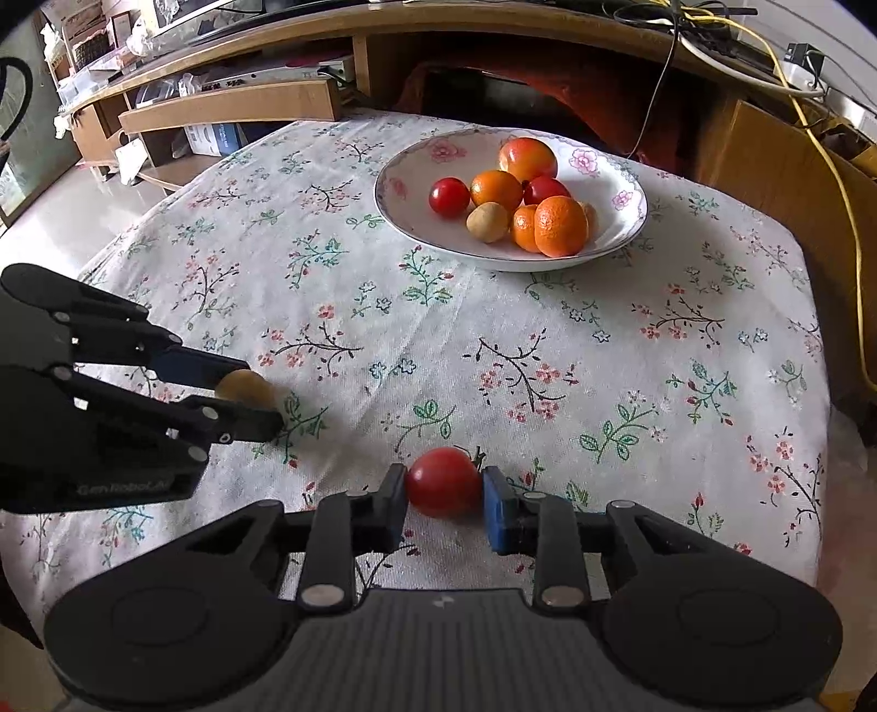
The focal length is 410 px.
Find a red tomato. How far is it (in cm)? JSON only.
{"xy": [443, 481], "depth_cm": 13.2}
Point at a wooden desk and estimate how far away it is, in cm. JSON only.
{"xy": [274, 104], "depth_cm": 40.3}
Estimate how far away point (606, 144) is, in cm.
36.6
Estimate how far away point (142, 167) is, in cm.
72.6
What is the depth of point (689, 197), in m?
0.28
